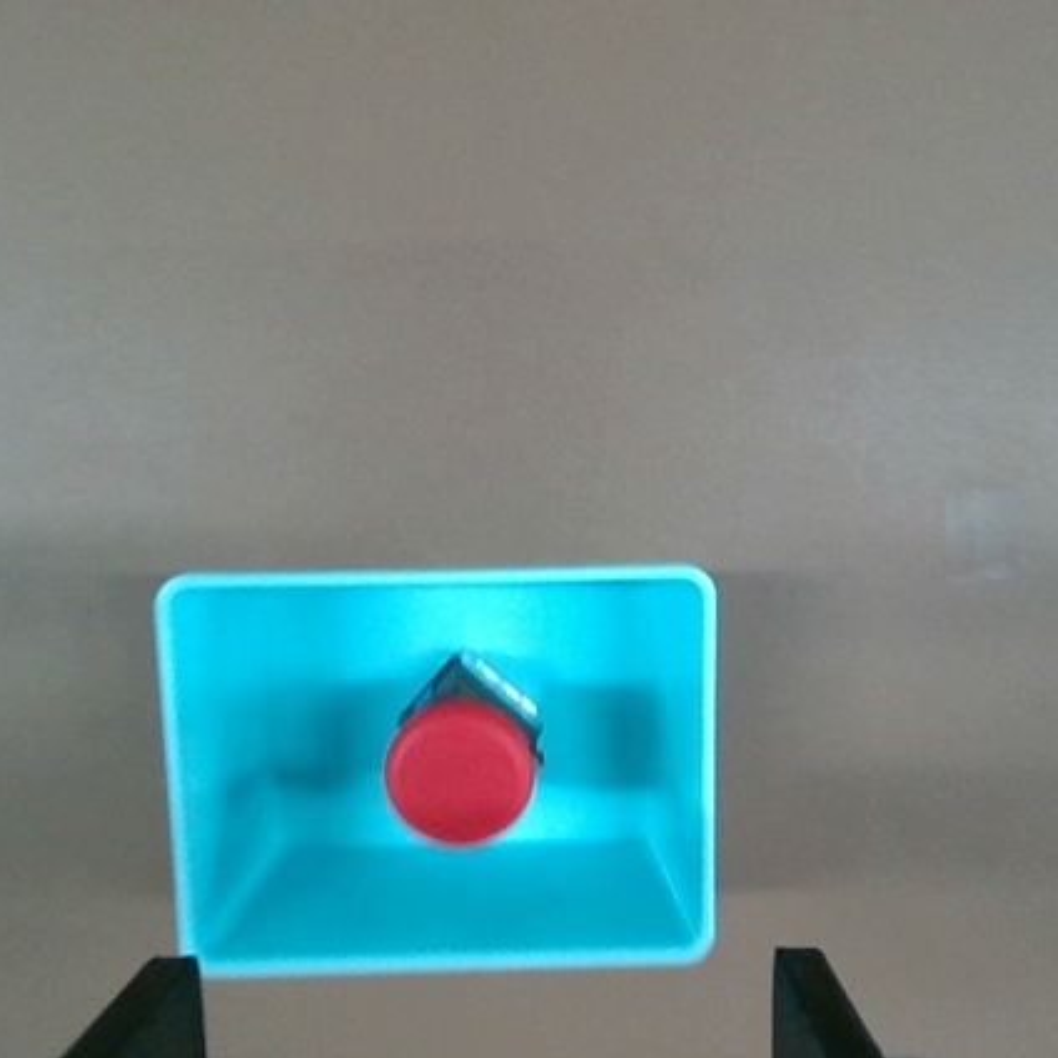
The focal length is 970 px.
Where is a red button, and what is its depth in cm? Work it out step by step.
Position in the image: (460, 762)
Opposite edges: (407, 719), (510, 822)
Apparent size = √((510 - 407)² + (822 - 719)²) = 146 px
True size ≈ 3.7 cm
Depth = focal length × true size / apparent size = 970 × 3.7 / 146 = 24.6 cm
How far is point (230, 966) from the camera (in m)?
0.26
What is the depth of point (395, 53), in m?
0.30
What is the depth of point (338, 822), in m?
0.33
